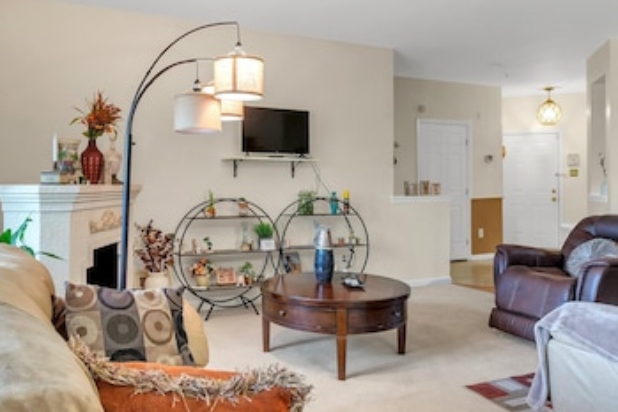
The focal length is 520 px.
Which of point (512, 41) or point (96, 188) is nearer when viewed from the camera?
point (96, 188)

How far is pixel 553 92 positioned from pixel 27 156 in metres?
7.69

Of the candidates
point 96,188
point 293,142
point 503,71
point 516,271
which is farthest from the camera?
point 503,71

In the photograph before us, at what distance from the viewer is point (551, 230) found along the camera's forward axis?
8726 millimetres

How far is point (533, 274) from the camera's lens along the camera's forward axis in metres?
3.97

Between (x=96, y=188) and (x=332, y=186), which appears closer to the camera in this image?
(x=96, y=188)

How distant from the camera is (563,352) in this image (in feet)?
7.70

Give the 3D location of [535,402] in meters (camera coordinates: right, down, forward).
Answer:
(1.01, 0.88, 2.45)

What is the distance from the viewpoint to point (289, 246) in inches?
208

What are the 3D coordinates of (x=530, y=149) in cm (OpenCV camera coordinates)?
(357, -94, 874)

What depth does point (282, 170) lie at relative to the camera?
526 cm

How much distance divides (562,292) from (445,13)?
255 centimetres

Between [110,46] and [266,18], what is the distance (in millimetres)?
1415

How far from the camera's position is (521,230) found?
8816 mm

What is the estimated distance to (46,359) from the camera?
763mm

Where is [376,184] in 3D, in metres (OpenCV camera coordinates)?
(0.72, -0.24, 5.78)

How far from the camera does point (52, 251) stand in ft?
9.42

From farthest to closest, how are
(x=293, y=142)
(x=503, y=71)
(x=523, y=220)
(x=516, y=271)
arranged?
1. (x=523, y=220)
2. (x=503, y=71)
3. (x=293, y=142)
4. (x=516, y=271)

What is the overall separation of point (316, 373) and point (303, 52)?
3.33 meters

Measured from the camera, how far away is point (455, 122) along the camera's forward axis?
25.5 ft

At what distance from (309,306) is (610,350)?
5.22ft

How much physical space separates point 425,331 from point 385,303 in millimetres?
1161

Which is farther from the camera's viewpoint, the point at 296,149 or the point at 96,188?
the point at 296,149
